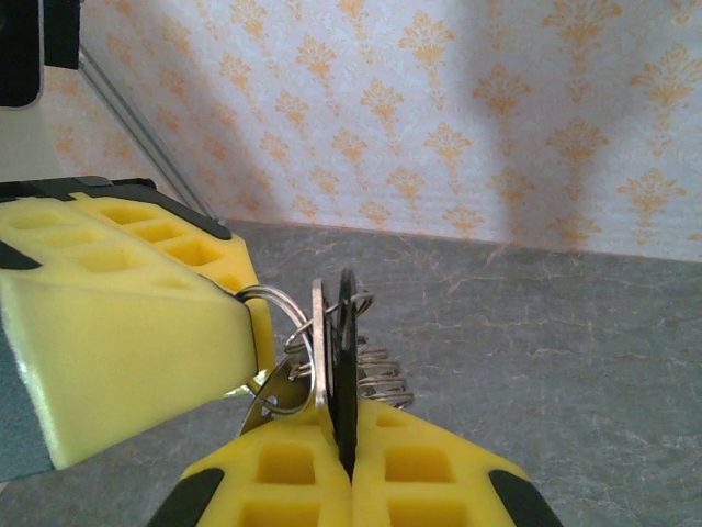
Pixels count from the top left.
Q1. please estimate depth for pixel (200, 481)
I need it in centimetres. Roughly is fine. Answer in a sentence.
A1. The estimated depth of pixel (200, 481) from the camera is 6 centimetres.

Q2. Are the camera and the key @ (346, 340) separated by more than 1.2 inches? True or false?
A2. true

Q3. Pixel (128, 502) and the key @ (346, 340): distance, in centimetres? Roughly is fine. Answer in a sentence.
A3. The distance of pixel (128, 502) from the key @ (346, 340) is about 59 centimetres.

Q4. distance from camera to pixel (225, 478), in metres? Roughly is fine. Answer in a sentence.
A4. Pixel (225, 478) has a depth from the camera of 0.06 metres.

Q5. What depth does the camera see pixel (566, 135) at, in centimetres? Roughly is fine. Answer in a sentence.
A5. The z-distance from the camera to pixel (566, 135) is 45 centimetres.

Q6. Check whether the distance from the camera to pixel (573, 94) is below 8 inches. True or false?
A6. false

